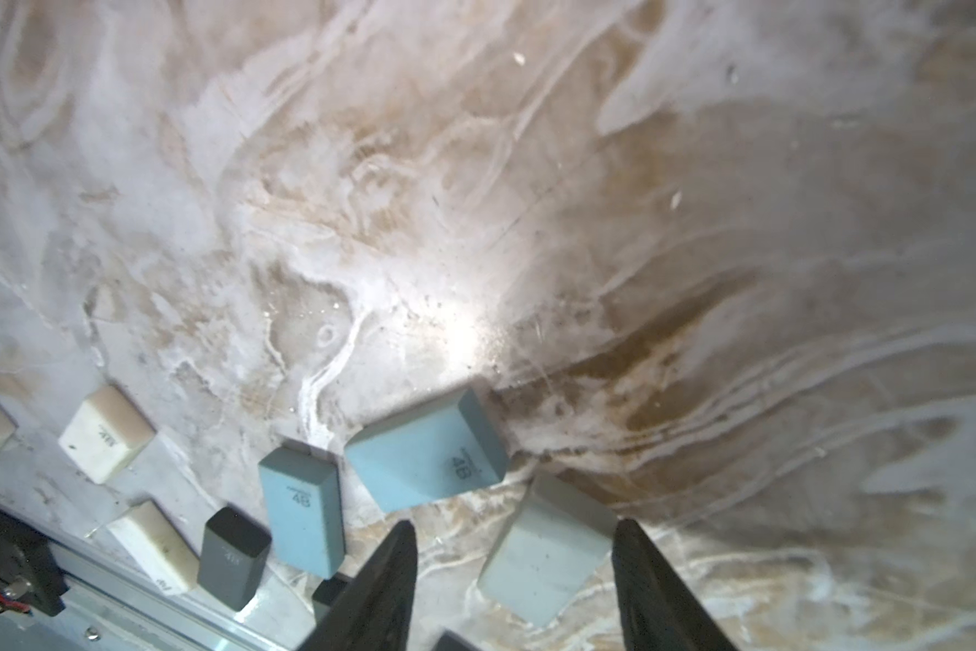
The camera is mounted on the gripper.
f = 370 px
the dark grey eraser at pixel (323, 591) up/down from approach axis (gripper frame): down by 6.7 cm
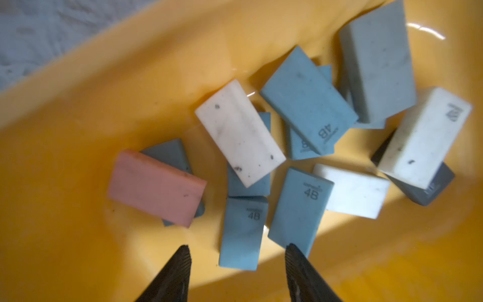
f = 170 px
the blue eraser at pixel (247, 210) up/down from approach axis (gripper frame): up by 1.8 cm
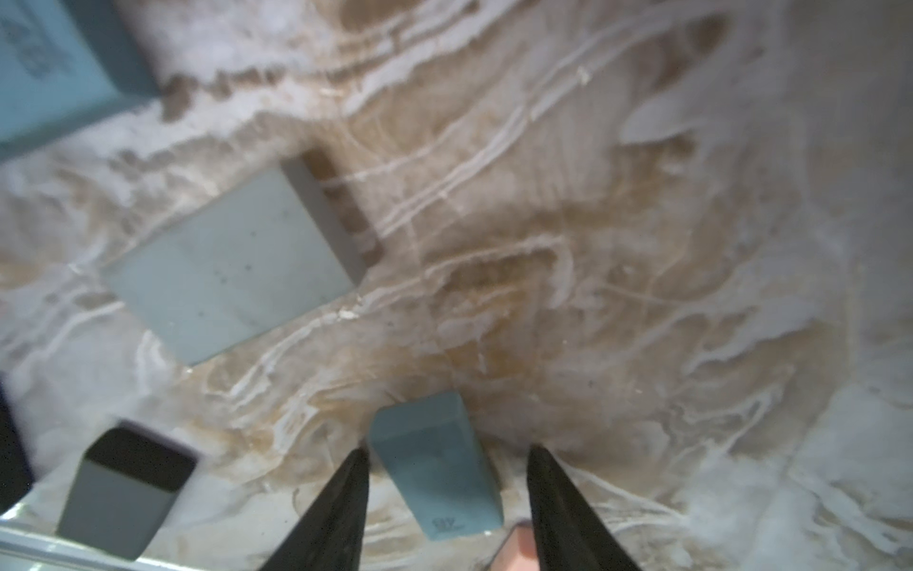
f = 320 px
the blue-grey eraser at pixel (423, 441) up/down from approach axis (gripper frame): up by 2.0 cm
